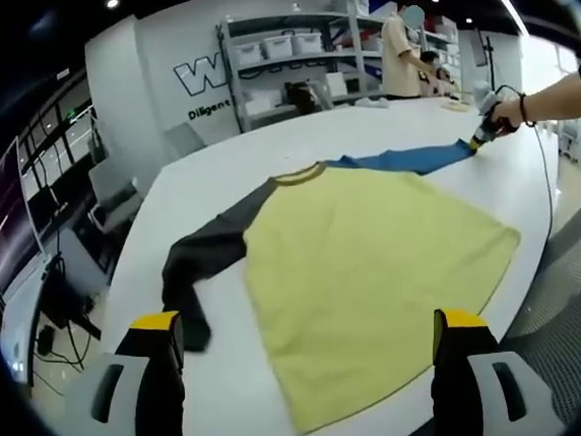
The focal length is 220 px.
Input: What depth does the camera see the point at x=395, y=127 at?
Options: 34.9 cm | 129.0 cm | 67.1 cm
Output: 67.1 cm
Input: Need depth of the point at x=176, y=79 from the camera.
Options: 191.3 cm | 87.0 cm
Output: 191.3 cm
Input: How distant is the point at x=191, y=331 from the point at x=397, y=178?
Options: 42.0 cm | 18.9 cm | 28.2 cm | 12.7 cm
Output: 42.0 cm
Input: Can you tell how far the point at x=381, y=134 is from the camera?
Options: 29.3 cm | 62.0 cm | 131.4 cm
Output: 62.0 cm
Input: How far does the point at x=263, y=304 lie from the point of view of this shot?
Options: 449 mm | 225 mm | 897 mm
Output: 225 mm
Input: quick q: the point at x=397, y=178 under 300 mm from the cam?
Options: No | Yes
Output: No
